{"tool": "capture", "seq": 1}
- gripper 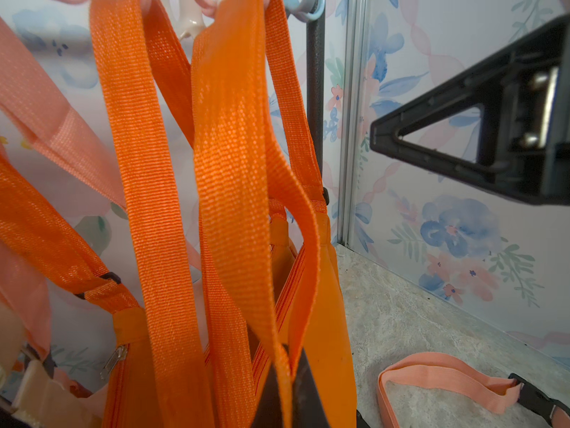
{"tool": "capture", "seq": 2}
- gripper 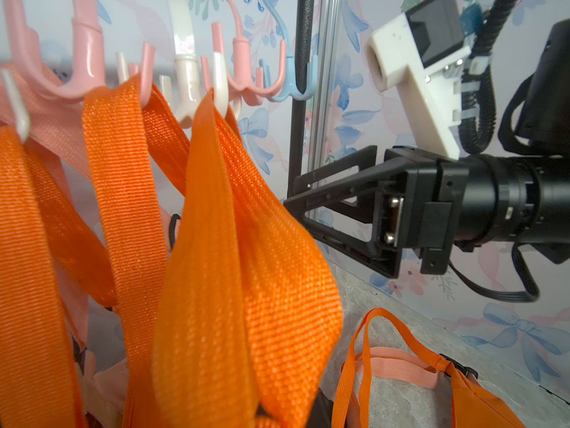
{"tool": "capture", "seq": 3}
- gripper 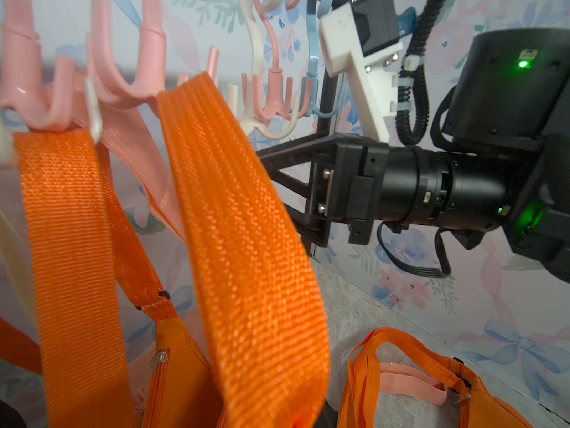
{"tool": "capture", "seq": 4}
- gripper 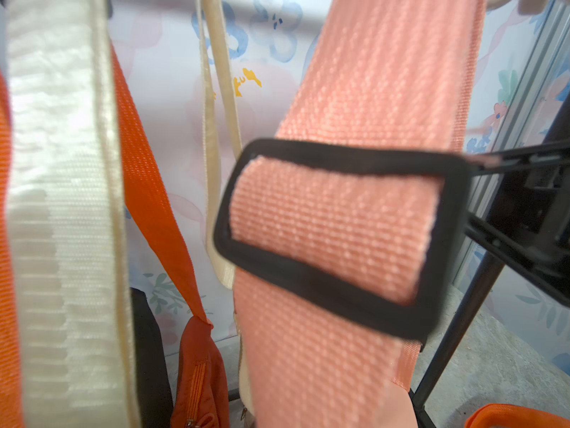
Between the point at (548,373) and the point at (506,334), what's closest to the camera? point at (548,373)
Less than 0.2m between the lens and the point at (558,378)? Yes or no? No
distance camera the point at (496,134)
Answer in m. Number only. 0.515
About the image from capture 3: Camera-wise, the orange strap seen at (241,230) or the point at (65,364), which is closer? orange strap seen at (241,230)
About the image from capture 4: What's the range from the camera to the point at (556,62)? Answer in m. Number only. 0.439
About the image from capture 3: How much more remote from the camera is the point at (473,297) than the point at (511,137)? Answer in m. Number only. 0.420
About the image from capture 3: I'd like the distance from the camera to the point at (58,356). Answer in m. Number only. 0.096
